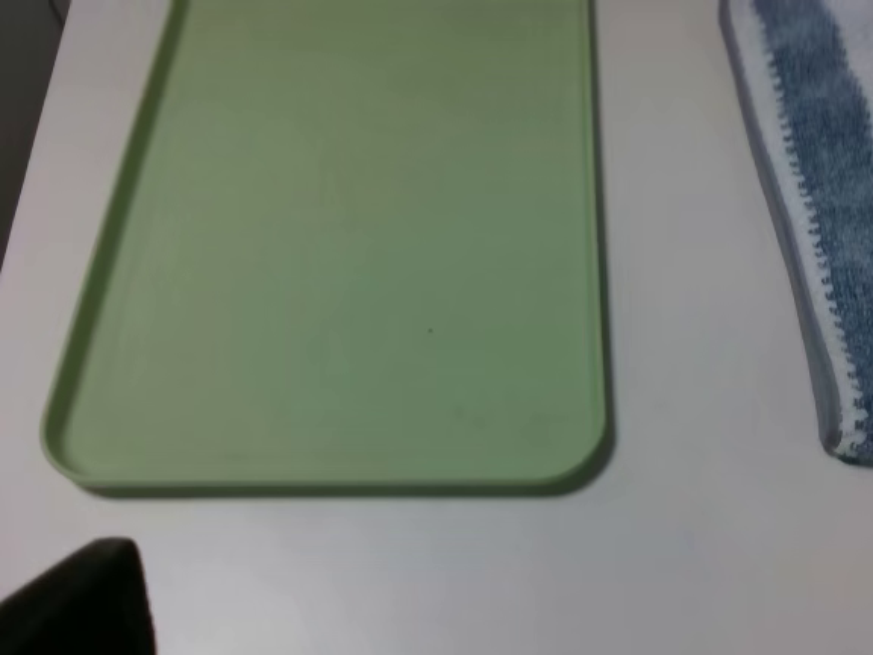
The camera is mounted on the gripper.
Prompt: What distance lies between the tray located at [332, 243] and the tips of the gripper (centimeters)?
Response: 37.8cm

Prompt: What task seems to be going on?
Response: Unclear, perhaps handling a cloth or tray

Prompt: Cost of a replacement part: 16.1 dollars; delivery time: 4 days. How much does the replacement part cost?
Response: The replacement part costs 16.1 dollars.

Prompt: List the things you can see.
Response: Green tray, blue and white striped cloth, white surface, dark object at the lower left

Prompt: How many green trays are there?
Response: One

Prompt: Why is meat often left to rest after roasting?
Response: Resting helps the meat keep more of its juices when it is cut.

